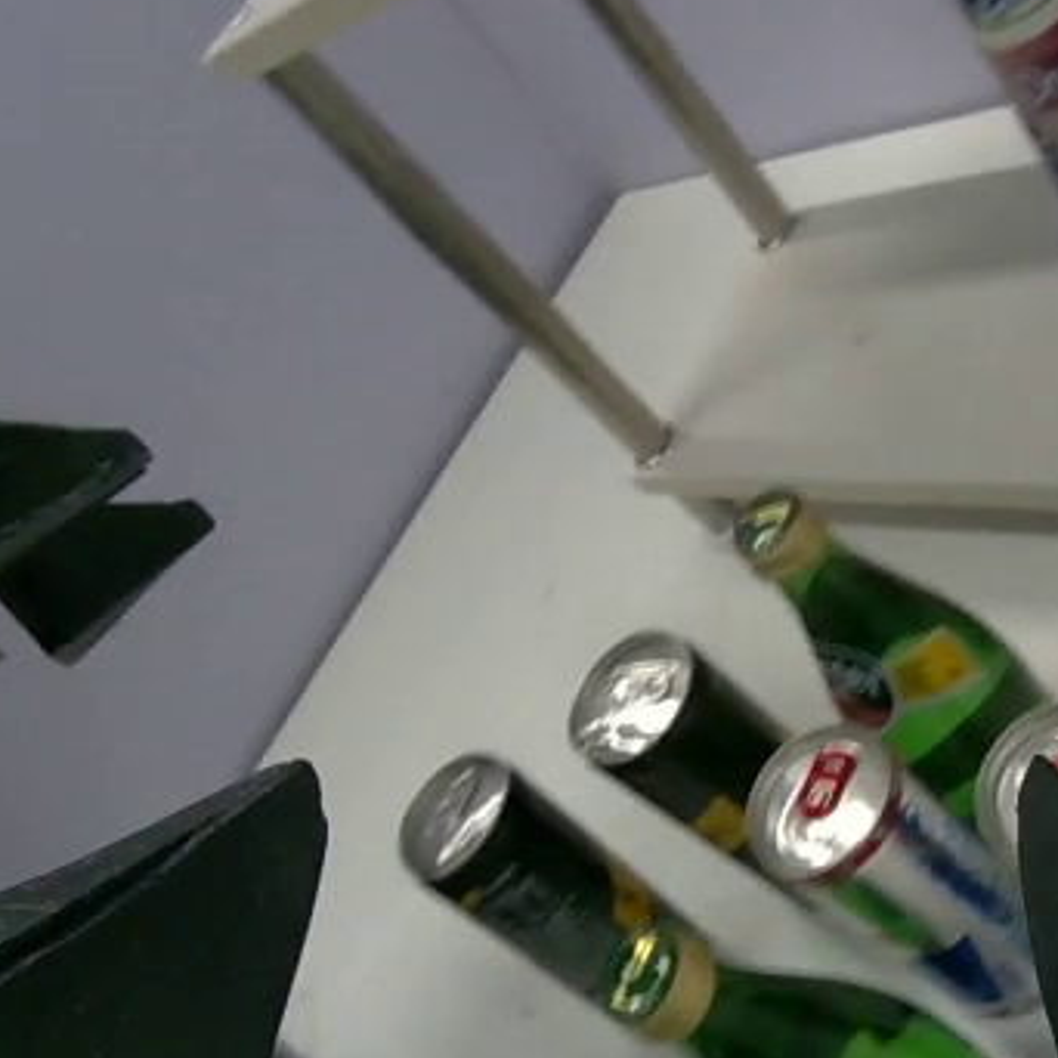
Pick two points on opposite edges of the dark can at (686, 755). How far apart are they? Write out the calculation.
True span ~ 5.2 cm
Edges: (654, 805), (734, 684)
Apparent span = sqrt((734 - 654)**2 + (805 - 684)**2) = 145 px
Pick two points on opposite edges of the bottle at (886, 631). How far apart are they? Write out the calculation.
True span ~ 4.7 cm
Edges: (833, 693), (925, 588)
Apparent span = sqrt((925 - 833)**2 + (693 - 588)**2) = 140 px
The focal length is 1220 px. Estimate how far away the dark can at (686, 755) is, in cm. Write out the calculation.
Depth = focal length * true span / apparent span = 1220 * 5.2 / 145 = 43.8 cm
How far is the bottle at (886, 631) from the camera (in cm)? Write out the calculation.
Depth = focal length * true span / apparent span = 1220 * 4.7 / 140 = 41.0 cm
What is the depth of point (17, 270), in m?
0.758
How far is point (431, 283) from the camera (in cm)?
96.3
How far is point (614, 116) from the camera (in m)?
0.965
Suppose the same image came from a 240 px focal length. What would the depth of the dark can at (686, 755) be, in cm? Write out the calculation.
Depth = focal length * true span / apparent span = 240 * 5.2 / 145 = 8.6 cm
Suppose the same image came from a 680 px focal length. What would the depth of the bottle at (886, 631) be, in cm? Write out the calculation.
Depth = focal length * true span / apparent span = 680 * 4.7 / 140 = 22.8 cm
